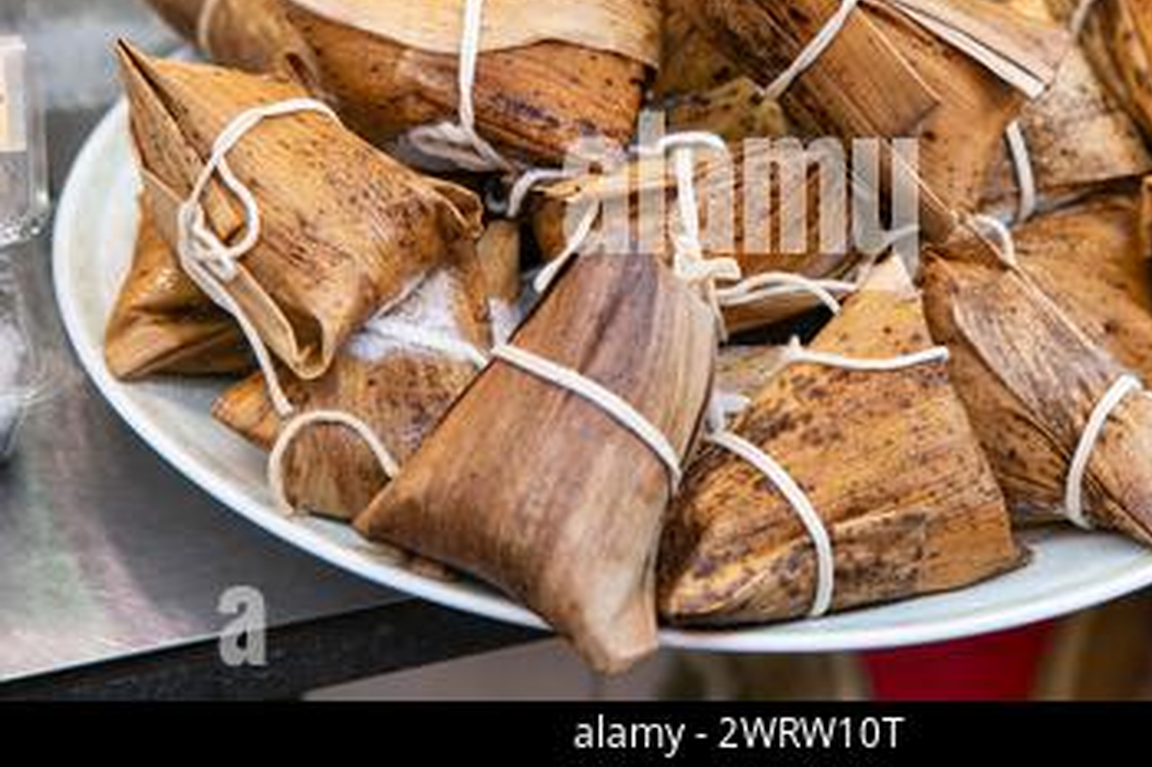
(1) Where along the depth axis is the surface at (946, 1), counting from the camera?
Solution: 33.4 in
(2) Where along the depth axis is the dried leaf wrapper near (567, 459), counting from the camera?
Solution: 30.5 in
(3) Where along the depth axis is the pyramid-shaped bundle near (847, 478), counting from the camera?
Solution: 31.7 in
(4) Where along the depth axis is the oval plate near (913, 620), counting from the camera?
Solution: 31.4 in
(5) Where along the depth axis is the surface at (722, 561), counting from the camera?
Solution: 31.0 in
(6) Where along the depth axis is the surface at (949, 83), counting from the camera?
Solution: 33.3 in
